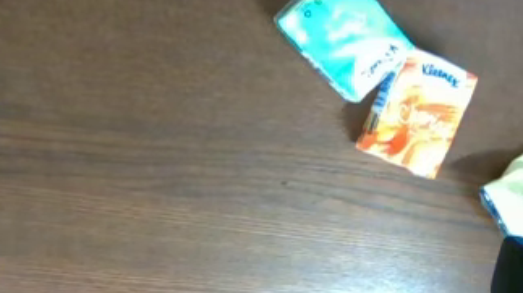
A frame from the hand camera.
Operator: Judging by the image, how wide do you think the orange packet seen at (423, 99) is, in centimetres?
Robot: approximately 5.9 centimetres
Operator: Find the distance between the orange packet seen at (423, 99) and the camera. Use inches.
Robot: approximately 13.5 inches
